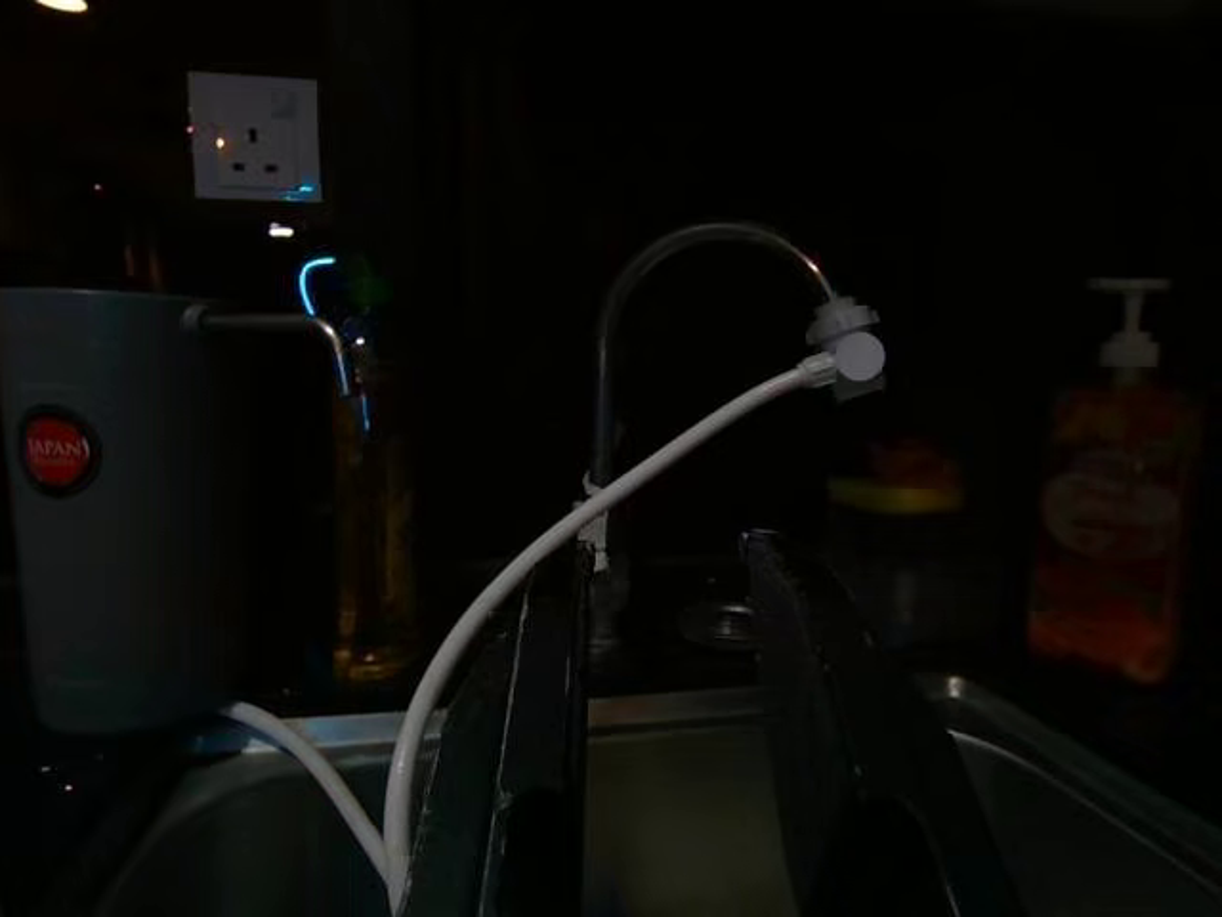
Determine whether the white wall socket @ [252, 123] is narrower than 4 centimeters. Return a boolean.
false
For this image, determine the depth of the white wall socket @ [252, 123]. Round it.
about 52 centimeters
